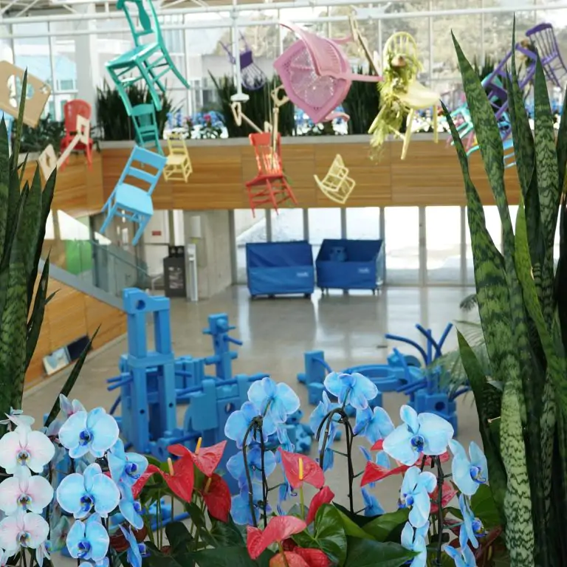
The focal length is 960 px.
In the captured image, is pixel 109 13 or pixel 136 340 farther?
pixel 109 13

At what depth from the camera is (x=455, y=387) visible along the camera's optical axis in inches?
324

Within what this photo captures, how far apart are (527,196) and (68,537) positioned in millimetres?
869

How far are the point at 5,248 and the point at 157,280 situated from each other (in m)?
14.6

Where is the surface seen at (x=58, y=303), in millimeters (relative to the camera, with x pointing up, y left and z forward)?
(-237, 2620, 11203)

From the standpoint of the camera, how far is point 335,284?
1517 cm

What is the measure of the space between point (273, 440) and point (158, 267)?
15.0 meters

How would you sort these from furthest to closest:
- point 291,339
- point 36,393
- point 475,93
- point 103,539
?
1. point 291,339
2. point 36,393
3. point 475,93
4. point 103,539

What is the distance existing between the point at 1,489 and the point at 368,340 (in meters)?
11.0

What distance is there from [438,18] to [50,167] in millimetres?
8205

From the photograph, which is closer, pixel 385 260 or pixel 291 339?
pixel 291 339

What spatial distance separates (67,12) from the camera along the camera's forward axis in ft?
53.4

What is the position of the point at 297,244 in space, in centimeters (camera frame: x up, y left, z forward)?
(63, -22, 1552)

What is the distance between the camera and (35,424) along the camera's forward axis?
8.30 meters

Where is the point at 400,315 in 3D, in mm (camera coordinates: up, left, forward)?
(-455, -1657, 13609)

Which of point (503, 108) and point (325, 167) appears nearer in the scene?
point (503, 108)

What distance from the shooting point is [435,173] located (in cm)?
1368

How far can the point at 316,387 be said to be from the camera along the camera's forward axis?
9.24 m

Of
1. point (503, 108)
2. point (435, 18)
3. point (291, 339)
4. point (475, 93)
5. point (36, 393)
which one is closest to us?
point (475, 93)

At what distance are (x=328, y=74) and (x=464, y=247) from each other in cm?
945

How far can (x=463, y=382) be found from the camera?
815 cm

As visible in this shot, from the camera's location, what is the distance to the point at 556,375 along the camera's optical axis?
1365 millimetres

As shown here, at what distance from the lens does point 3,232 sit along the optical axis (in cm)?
161
